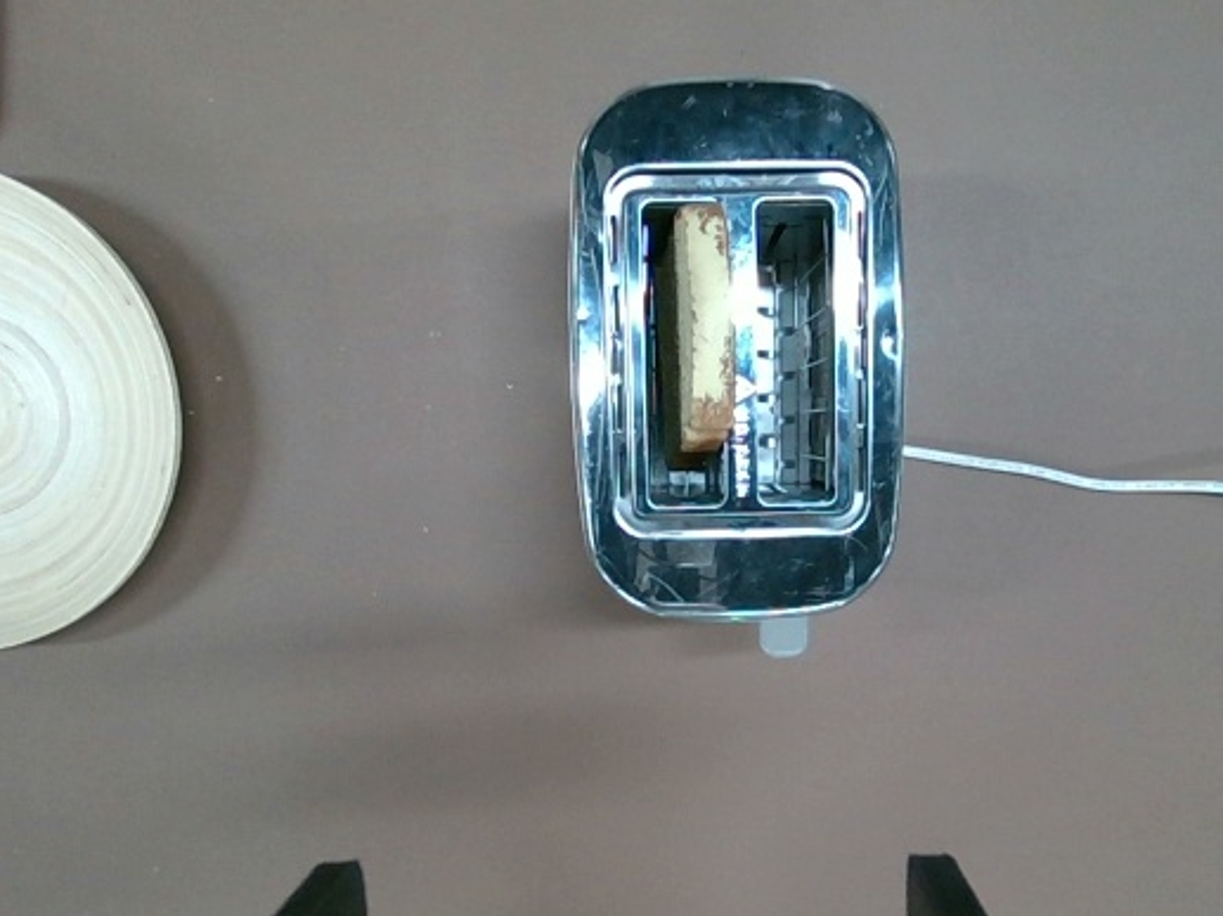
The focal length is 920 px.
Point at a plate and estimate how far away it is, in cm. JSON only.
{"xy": [60, 424], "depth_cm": 57.3}
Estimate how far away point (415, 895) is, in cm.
63.3
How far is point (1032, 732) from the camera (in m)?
0.628
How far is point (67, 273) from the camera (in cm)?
55.4
